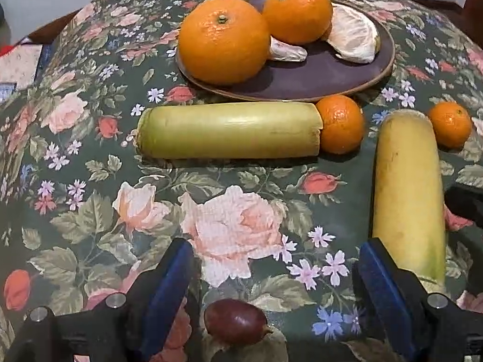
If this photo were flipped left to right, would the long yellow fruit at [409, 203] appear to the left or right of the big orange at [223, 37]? left
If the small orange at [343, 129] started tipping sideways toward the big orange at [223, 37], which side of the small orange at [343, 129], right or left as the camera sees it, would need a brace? left
